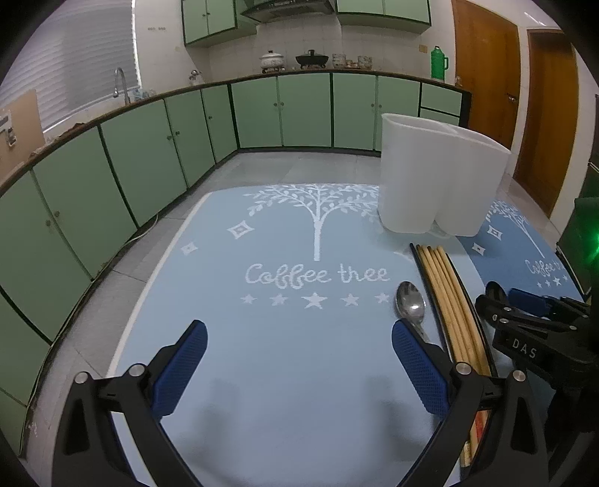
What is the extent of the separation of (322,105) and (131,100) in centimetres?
160.9

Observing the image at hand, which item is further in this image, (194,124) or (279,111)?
(279,111)

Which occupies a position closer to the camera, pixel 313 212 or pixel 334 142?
pixel 313 212

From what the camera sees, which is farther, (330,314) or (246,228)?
(246,228)

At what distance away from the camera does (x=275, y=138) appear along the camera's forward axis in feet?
6.400

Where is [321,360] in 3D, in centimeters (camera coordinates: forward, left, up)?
(14.8, -1.5, -7.4)

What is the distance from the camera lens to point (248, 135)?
1.974 meters

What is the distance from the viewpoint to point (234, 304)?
18.7cm

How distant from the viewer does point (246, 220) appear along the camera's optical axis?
0.276 meters

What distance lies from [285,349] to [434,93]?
2054 millimetres

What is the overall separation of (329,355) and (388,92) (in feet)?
6.449

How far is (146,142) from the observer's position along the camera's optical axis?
3.337ft

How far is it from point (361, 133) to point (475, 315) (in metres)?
1.942

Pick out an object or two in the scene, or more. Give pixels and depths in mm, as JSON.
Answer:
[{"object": "light blue mat", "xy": [285, 356], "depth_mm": 152}]

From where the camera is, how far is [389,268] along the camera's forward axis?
20.5 centimetres

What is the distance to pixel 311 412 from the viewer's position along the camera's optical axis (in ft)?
0.396

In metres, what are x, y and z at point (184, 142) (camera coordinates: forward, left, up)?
(1.317, 0.802, 0.782)

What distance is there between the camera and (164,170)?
1.220 meters
